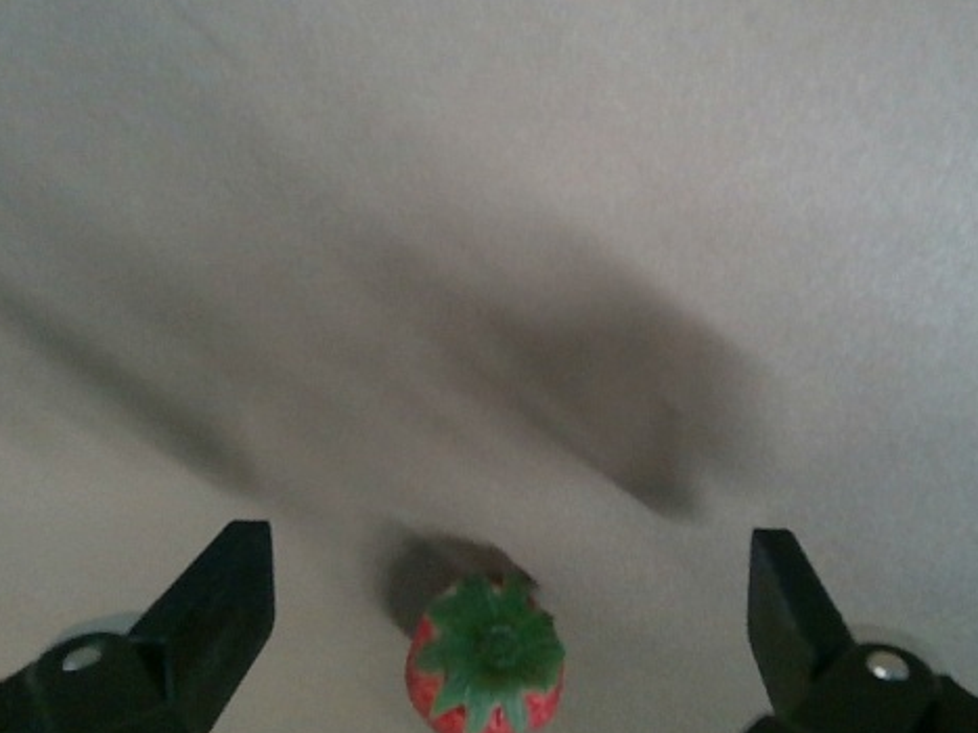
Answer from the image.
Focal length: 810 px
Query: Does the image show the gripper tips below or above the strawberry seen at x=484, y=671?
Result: The gripper tips appear above the strawberry seen at x=484, y=671 in the image.
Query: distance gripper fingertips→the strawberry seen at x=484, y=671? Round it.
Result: 2cm in a straight line.
